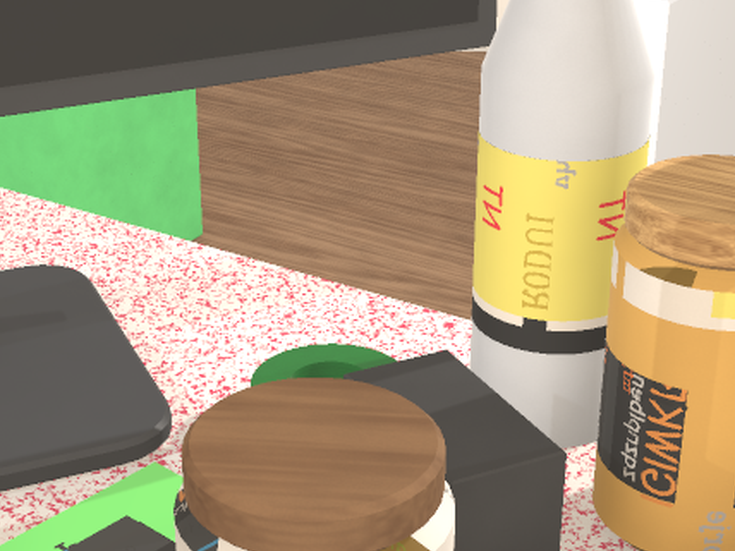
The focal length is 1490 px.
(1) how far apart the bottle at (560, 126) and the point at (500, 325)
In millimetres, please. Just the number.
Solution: 82
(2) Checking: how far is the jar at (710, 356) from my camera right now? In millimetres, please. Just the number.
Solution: 460
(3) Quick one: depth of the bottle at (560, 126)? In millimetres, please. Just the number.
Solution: 511
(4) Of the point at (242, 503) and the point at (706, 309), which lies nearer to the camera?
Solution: point at (242, 503)
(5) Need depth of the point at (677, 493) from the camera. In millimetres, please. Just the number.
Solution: 483
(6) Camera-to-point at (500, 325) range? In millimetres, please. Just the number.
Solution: 553
